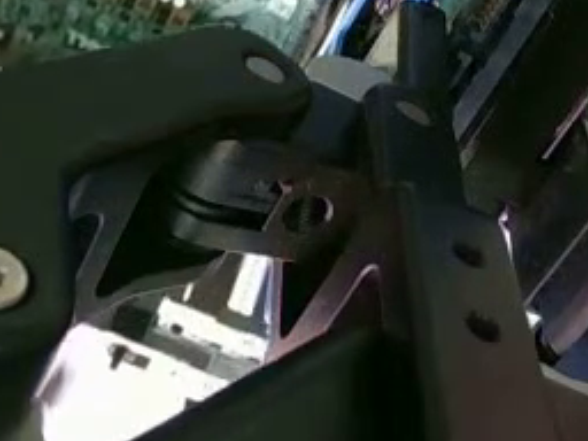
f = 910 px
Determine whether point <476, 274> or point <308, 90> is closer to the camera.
point <476, 274>
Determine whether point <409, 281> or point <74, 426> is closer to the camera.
point <409, 281>
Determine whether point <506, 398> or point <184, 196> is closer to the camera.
point <506, 398>
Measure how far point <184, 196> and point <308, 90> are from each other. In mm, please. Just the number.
22
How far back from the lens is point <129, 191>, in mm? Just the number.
99
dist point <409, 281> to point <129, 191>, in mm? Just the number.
32
